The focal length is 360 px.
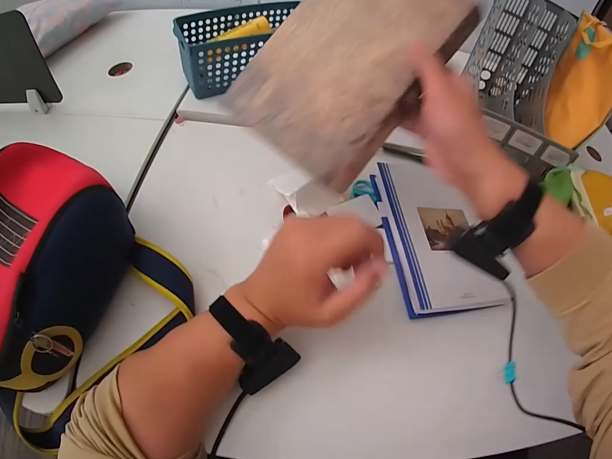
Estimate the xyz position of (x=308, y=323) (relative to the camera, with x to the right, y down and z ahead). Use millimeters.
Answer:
(2, 85, 315)

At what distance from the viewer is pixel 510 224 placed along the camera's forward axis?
0.965ft

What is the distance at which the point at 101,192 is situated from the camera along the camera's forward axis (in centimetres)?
36.3

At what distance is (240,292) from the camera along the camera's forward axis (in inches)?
13.62

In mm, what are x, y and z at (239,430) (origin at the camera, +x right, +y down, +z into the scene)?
(-75, 213, 333)

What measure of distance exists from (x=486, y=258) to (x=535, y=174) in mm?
409

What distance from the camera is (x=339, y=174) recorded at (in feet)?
1.126

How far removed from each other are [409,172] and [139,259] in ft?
1.356

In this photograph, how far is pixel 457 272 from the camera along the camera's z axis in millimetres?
451

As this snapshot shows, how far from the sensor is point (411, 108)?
34.3 centimetres

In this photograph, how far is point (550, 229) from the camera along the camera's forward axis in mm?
269

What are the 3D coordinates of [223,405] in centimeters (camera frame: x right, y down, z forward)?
(-8.7, 17.7, 32.4)

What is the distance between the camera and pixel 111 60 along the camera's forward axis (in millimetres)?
699

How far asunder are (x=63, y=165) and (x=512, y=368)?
2.014 feet

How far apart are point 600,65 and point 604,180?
228 millimetres

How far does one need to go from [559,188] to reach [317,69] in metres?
0.459

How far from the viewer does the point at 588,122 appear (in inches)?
19.04

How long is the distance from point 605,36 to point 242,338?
2.516 feet
